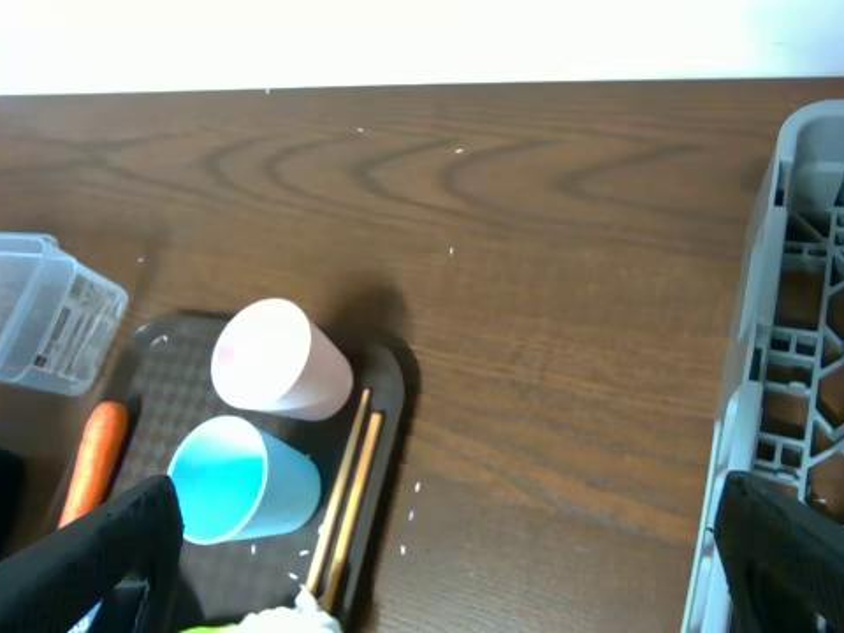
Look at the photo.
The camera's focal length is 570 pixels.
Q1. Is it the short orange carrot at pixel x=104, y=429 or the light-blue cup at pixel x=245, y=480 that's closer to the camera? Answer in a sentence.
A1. Between the short orange carrot at pixel x=104, y=429 and the light-blue cup at pixel x=245, y=480, the one closer to the camera is the light-blue cup.

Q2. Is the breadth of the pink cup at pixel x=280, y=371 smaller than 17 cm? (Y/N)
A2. Y

